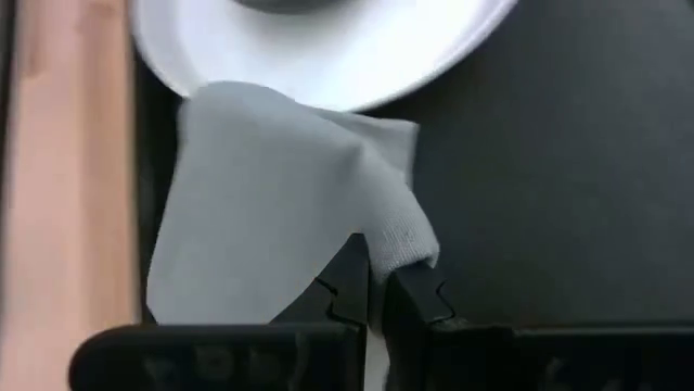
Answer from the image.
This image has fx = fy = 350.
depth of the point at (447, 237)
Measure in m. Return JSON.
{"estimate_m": 0.176}
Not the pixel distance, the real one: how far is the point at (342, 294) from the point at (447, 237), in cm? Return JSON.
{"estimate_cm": 12.0}
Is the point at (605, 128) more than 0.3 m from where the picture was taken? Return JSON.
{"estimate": false}
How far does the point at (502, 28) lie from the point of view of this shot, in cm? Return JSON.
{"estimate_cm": 20.2}
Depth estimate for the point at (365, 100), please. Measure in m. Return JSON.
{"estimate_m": 0.197}
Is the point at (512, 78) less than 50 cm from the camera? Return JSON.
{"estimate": true}
